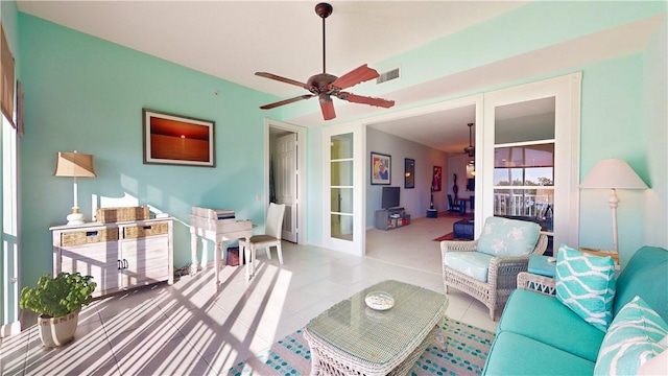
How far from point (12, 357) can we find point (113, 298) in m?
0.93

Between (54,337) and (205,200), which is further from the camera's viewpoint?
(205,200)

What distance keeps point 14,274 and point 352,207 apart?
3841mm

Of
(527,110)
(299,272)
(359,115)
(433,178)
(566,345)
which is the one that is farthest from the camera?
(433,178)

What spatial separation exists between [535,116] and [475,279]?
193 centimetres

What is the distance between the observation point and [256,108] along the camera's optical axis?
4.36 metres

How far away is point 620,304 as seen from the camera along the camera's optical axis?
138cm

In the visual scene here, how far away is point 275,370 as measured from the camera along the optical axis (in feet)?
5.49

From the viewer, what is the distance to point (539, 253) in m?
2.45

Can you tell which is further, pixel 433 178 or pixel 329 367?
pixel 433 178

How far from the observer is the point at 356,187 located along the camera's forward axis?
4.45 metres

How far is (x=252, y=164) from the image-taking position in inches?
170

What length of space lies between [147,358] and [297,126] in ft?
13.4

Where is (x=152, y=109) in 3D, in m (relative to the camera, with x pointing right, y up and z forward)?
(-2.29, 1.00, 3.26)

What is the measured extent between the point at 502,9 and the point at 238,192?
3956mm

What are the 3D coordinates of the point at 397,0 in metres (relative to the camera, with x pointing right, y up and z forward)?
(0.56, 1.65, 2.27)

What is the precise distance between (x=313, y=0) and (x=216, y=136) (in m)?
2.43

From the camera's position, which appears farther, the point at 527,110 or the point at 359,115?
the point at 359,115

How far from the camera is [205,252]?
374 centimetres

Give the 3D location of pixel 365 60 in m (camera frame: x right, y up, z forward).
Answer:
(0.41, 1.65, 3.33)

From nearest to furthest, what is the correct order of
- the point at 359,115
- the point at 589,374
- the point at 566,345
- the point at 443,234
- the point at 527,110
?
1. the point at 589,374
2. the point at 566,345
3. the point at 527,110
4. the point at 359,115
5. the point at 443,234

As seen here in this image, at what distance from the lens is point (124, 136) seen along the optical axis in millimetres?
3057

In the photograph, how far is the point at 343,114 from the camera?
13.7 feet
